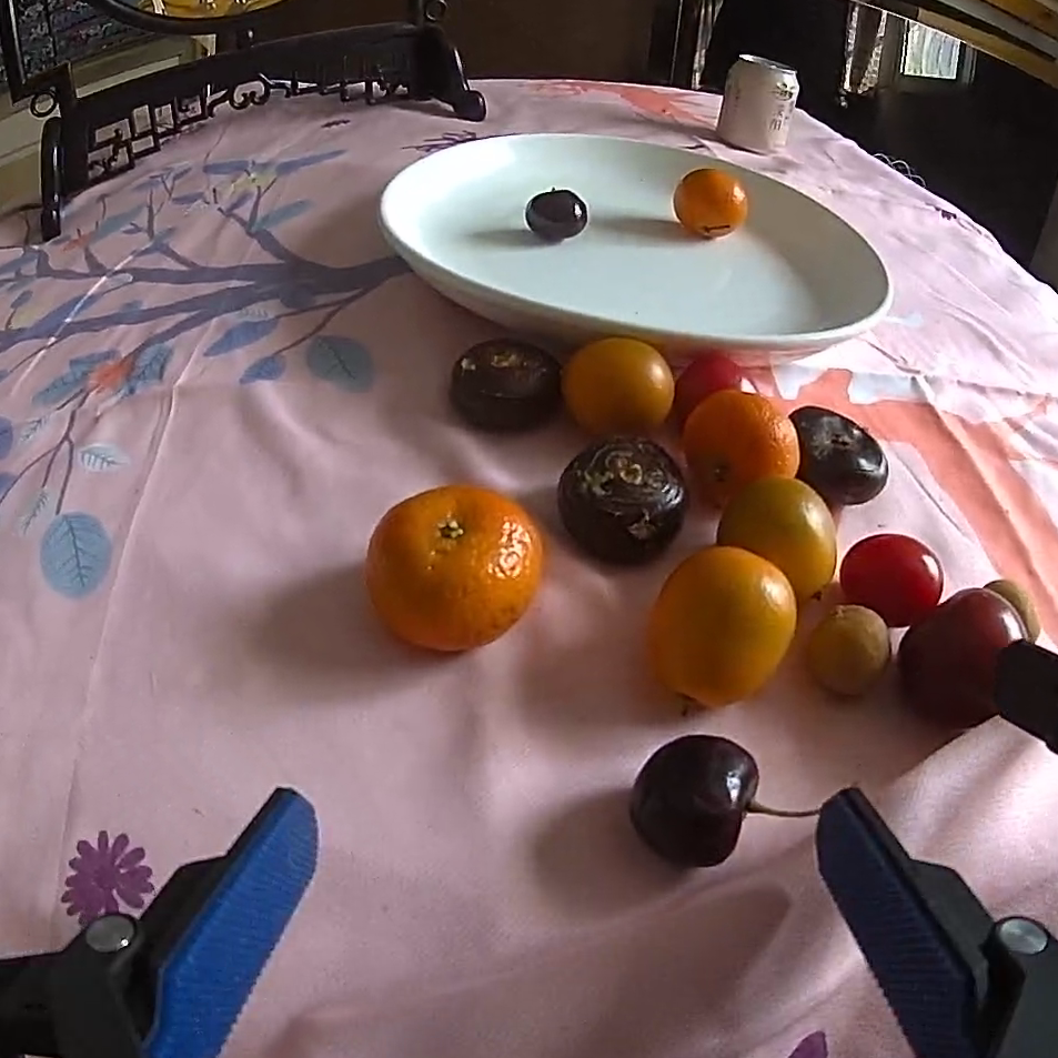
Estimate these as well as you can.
(1) If the small mandarin located at (711, 200) slid into the large mandarin located at (452, 564), which way would the large mandarin located at (452, 564) get knocked from the camera's view, right or left?
[A] right
[B] left
Solution: B
(2) If a detector's box slid from the small mandarin located at (711, 200) onto the dark red plum by mistake, did it slide left or right?
[A] left
[B] right
Solution: B
(3) To tow the dark red plum closer to the centre of the photo, which side of it should the rope be tied to, left or right?
[A] right
[B] left
Solution: B
(4) If the robot grabbed at the view's centre and missed the white plate located at (786, 284), which way should the next attempt move, left or right?
[A] right
[B] left
Solution: A
(5) If the small mandarin located at (711, 200) were picked up and set down right beside the dark red plum, would it have moved mostly away from the camera or toward the camera?
[A] away from the camera
[B] toward the camera
Solution: B
(6) Using a depth slice that isolates whichever of the small mandarin located at (711, 200) and the dark red plum is nearer, would the slice contain the dark red plum?
[A] yes
[B] no
Solution: A
